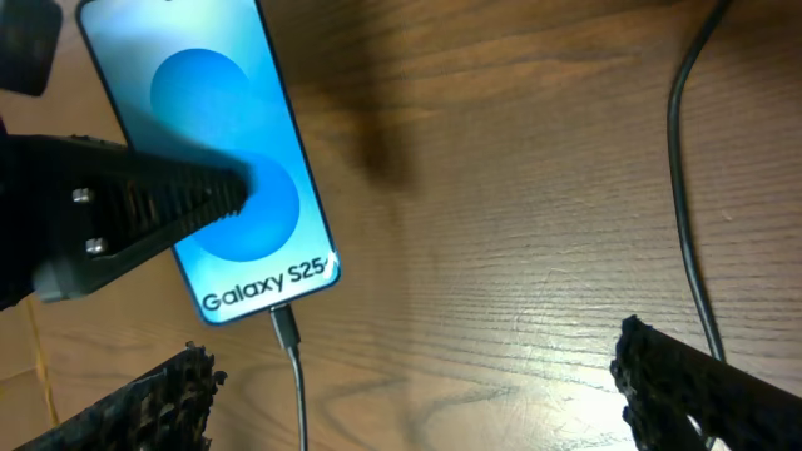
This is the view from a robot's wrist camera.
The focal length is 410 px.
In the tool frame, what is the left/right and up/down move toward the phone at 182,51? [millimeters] left by 96 mm, up by 66 mm
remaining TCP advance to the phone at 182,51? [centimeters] 12.2 cm
